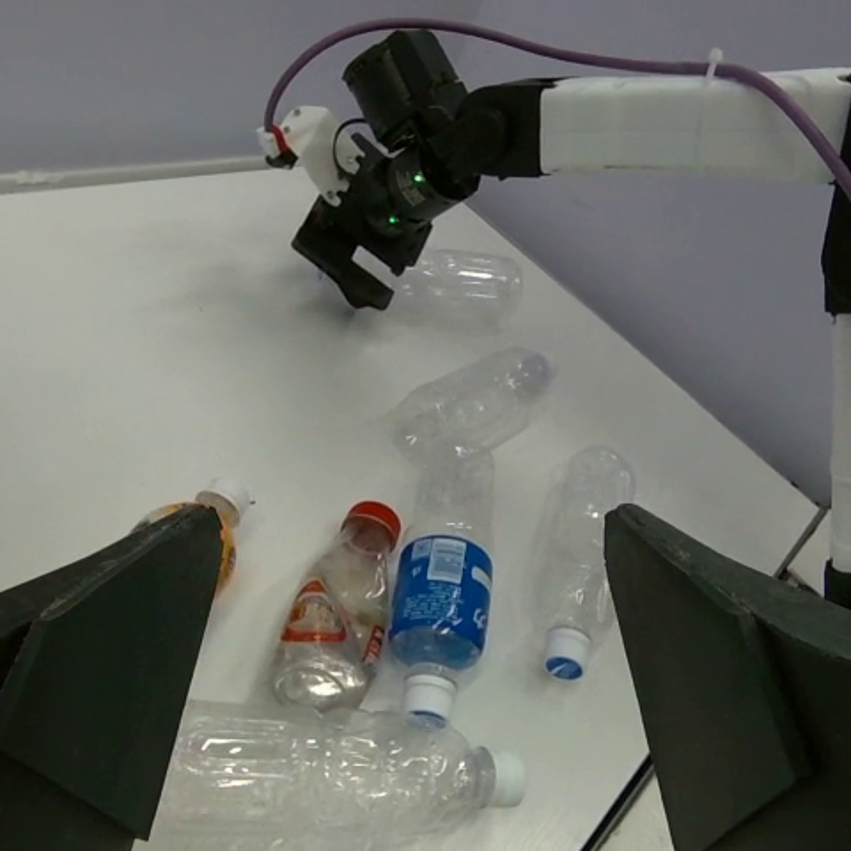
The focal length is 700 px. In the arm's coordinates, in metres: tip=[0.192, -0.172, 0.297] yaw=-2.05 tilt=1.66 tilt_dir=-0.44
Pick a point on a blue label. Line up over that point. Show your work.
Blue label: at (444, 584)
Where the gripper would land: below the image
Offset right in the image ≈ 0.099 m
Offset up in the image ≈ 0.147 m
Image right, in the arm's axes = (cos(yaw), sin(yaw)) = (cos(-2.05), sin(-2.05)) = (-0.461, -0.887)
Image up, in the arm's axes = (-sin(yaw), cos(yaw)) = (0.887, -0.461)
Move = offset right × image right + offset up × image up = 0.099 × (-0.461, -0.887) + 0.147 × (0.887, -0.461) = (0.085, -0.156) m
Target = tip + move = (0.192, -0.172) + (0.085, -0.156) = (0.277, -0.328) m
Length of the move = √(0.085² + (-0.156)²) = 0.178 m
Already lined up (within 0.02 m)? 0.178 ≥ 0.02, so no
